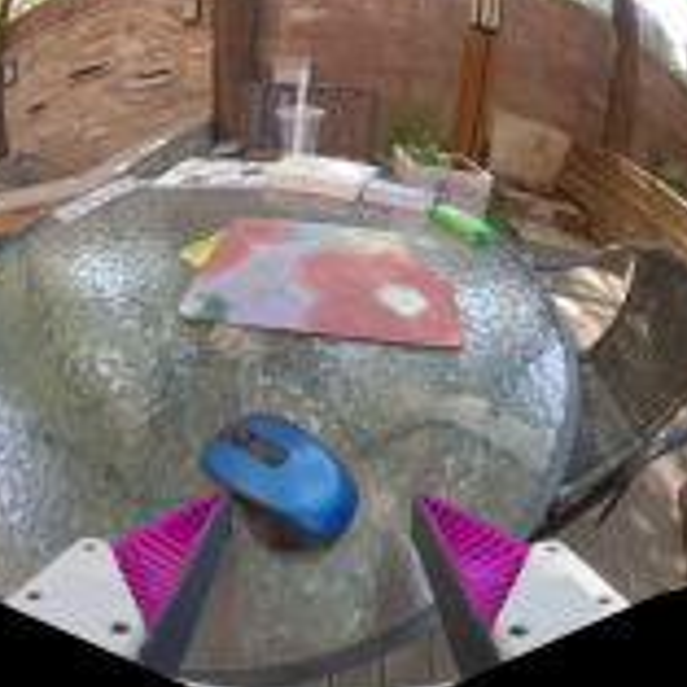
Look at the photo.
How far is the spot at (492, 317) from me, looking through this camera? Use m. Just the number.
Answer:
0.360
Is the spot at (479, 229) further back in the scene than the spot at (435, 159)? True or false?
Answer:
False.
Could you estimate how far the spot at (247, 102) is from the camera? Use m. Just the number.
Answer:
1.094
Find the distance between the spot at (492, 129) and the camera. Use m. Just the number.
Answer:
2.823
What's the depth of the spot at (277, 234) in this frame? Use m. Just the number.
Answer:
0.435
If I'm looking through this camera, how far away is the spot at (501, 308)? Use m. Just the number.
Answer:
0.374
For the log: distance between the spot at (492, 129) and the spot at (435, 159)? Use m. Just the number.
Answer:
1.679
